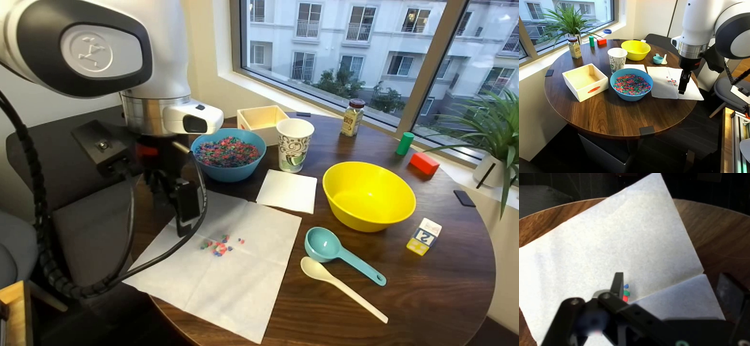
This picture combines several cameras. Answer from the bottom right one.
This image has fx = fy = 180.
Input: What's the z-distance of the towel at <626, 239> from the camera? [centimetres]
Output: 20.5 cm
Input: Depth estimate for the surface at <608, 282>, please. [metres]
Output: 0.218 m
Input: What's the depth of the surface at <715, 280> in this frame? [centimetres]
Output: 20.0 cm
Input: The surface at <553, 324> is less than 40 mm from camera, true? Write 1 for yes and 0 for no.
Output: 0
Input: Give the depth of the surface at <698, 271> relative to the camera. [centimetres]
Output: 20.0 cm
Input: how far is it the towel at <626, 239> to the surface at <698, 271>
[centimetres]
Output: 8.9 cm
